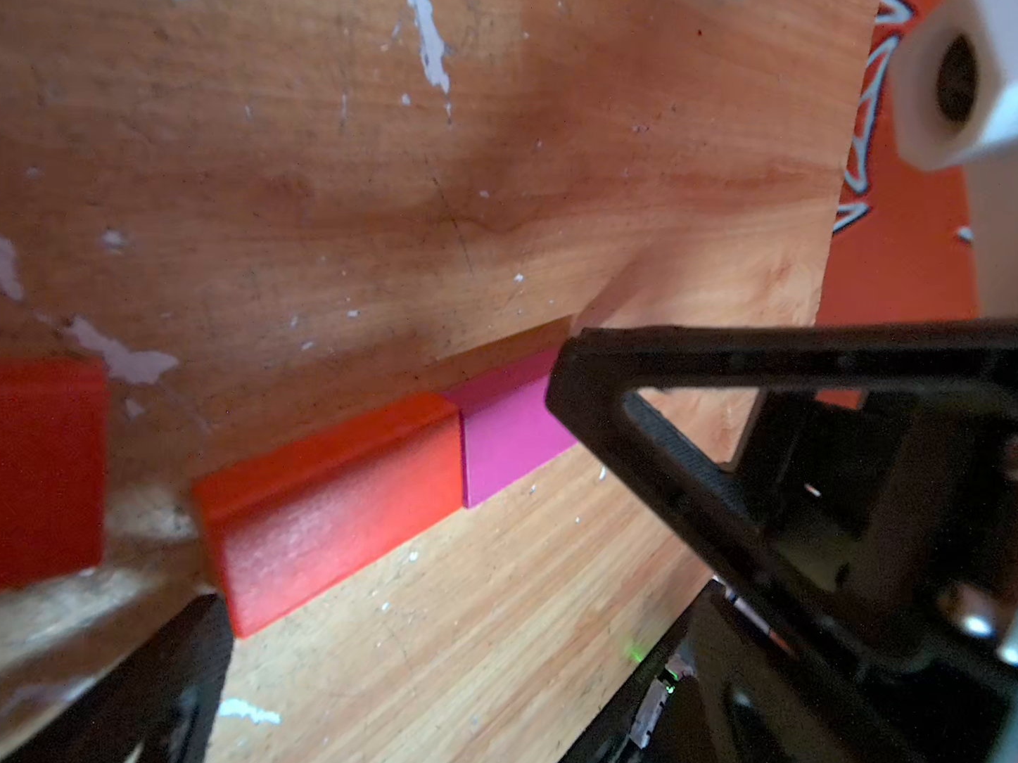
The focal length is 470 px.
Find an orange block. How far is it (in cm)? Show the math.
Position in the image: (317, 508)
Edge pixels: (214, 561), (461, 464)
Apparent span = sqrt((461 - 214)^2 + (561 - 464)^2) = 265 px
Actual span: about 5.7 cm
Depth = focal length * actual span / apparent span = 470 * 5.7 / 265 = 10.1 cm
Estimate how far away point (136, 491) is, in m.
0.087
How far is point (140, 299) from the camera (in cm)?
8.1
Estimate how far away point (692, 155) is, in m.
0.194
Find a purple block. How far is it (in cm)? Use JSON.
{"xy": [518, 437], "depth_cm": 13.4}
